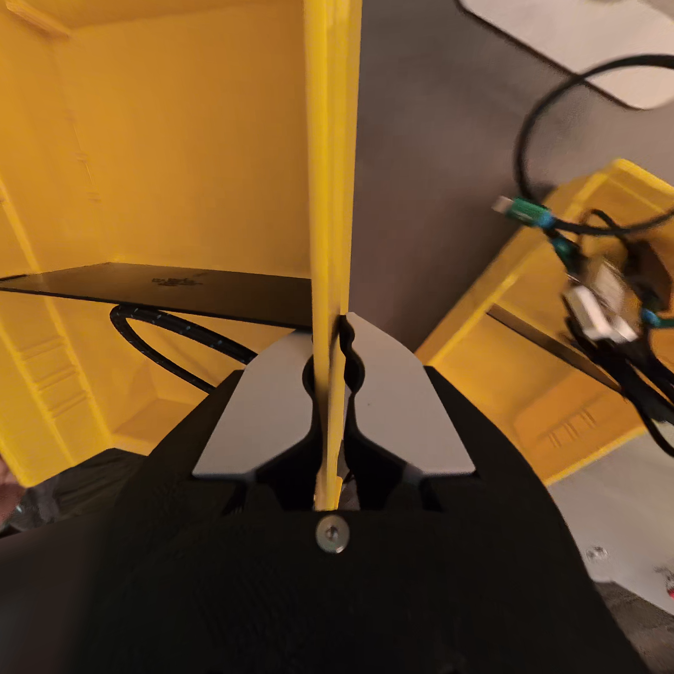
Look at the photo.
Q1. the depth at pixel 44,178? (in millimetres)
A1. ~167 millimetres.

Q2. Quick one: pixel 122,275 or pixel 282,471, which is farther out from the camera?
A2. Pixel 122,275.

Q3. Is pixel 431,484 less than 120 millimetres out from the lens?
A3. Yes.

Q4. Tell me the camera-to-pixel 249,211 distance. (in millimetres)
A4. ~169 millimetres.

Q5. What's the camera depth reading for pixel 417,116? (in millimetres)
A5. ~298 millimetres.

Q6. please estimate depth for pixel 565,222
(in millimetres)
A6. ~219 millimetres.

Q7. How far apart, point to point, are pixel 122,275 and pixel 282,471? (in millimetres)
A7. ~171 millimetres.

